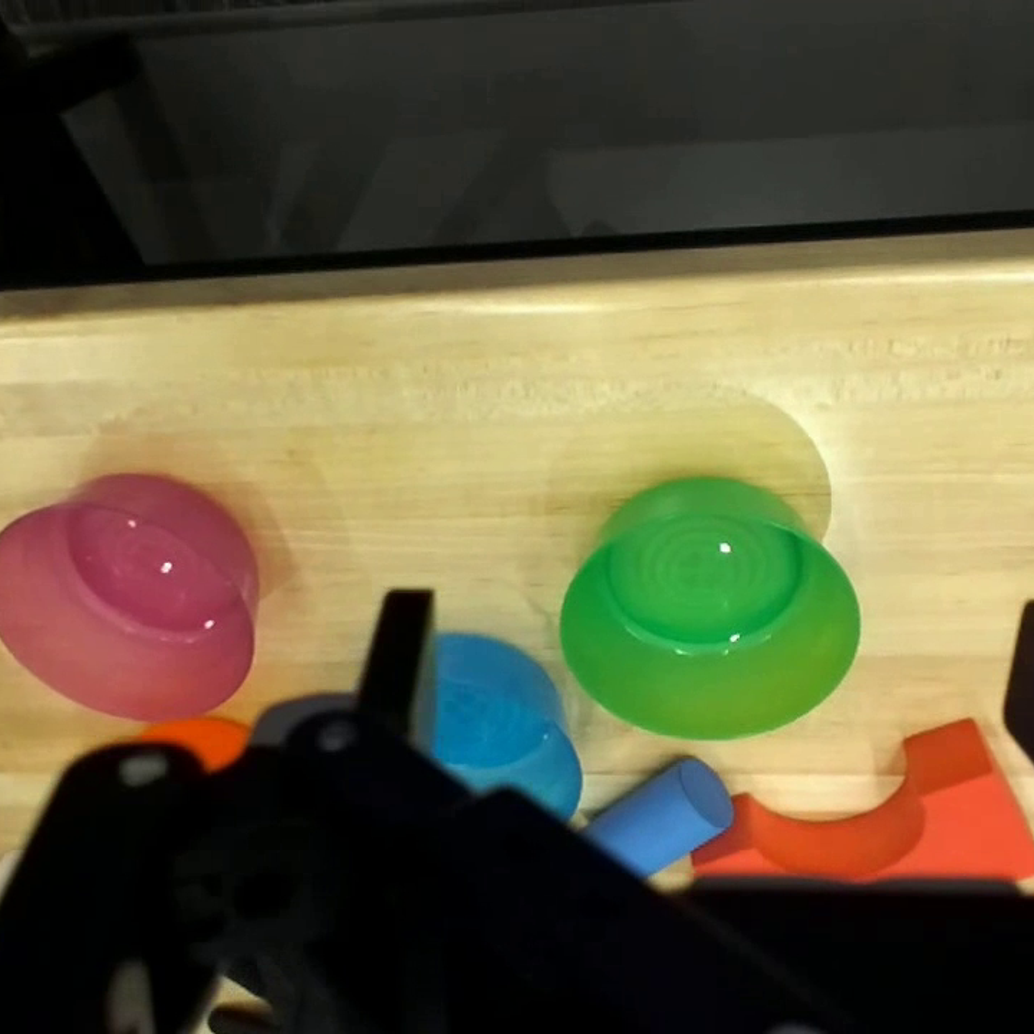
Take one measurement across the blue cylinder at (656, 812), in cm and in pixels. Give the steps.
True size ≈ 4.1 cm
Opposite edges: (637, 784), (687, 856)
Size in pixels = √((687 − 637)² + (856 − 784)²) = 88 px
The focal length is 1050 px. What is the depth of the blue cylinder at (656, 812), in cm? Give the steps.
Distance from the camera = focal length × true size ÷ size in pixels = 1050 × 4.1 ÷ 88 = 48.9 cm
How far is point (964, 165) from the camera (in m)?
1.316
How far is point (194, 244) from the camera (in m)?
1.471
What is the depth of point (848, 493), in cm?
43.6
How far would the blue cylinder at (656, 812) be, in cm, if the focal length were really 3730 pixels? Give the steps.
Distance from the camera = focal length × true size ÷ size in pixels = 3730 × 4.1 ÷ 88 = 173.8 cm
